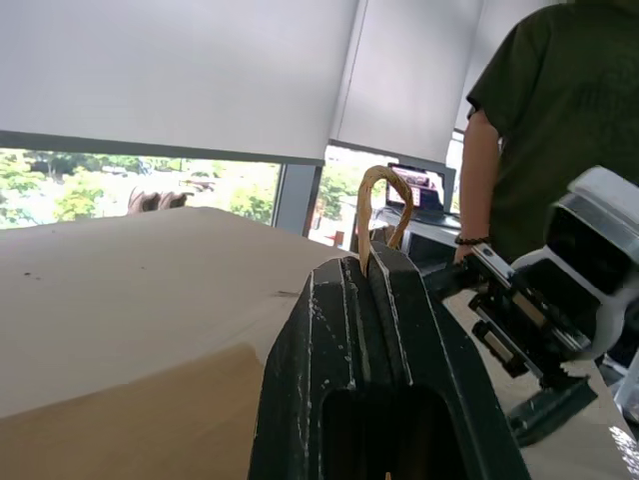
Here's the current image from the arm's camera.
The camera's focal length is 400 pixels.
What distance separates the surface at x=518, y=142 from the camera?
A. 1.61 m
B. 0.50 m
C. 0.89 m
D. 0.27 m
C. 0.89 m
From the surface at x=518, y=142, how far is the surface at x=427, y=329?
A. 0.97 m
B. 0.46 m
A. 0.97 m
Which is farther away in this picture, the surface at x=367, y=283 or the surface at x=349, y=24?
A. the surface at x=349, y=24
B. the surface at x=367, y=283
A. the surface at x=349, y=24
Give the depth of the surface at x=538, y=364 relative to the camera.
A. 0.06 m
B. 0.20 m
C. 0.11 m
D. 0.03 m
B. 0.20 m
Relative to the surface at x=427, y=329, how far back does the surface at x=344, y=29 sit?
A. 2.19 m
B. 1.21 m
C. 0.67 m
B. 1.21 m
